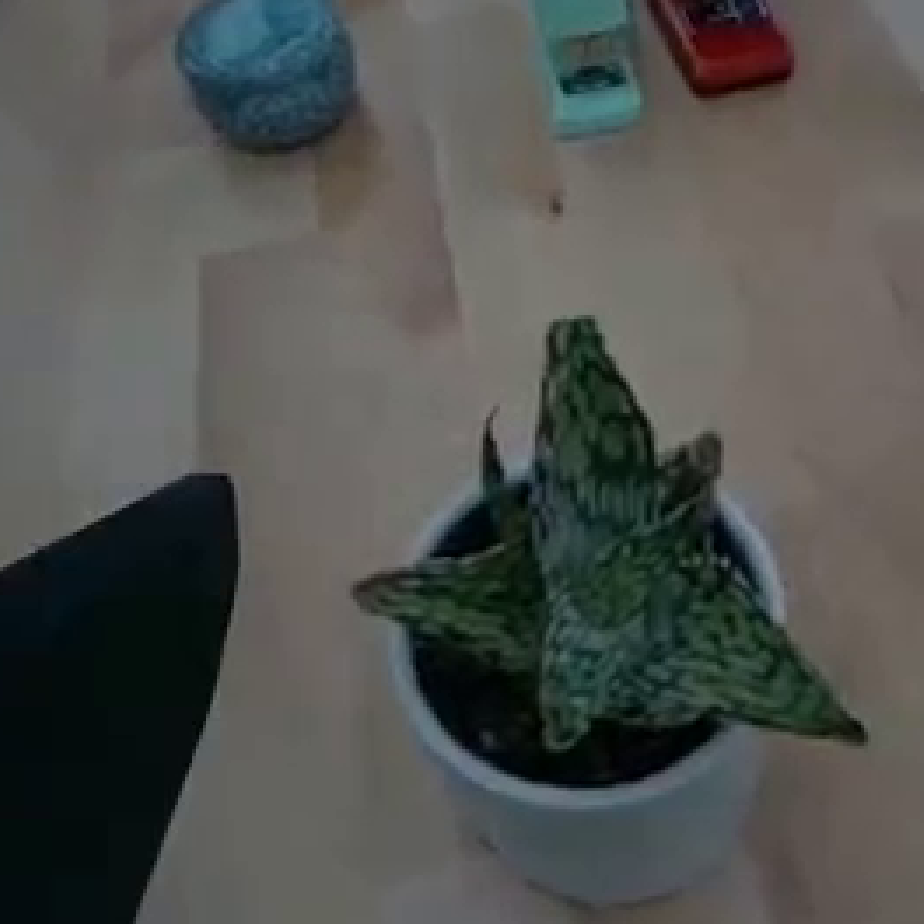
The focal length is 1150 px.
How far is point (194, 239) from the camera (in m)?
0.401
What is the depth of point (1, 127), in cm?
45.9
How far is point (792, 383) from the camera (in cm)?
32.5
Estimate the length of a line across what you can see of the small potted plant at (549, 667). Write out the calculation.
Real size ≈ 7.3 cm
Edge pixels: (439, 763), (736, 507)
Size in the image = √((736 − 439)² + (763 − 507)²) = 392 px
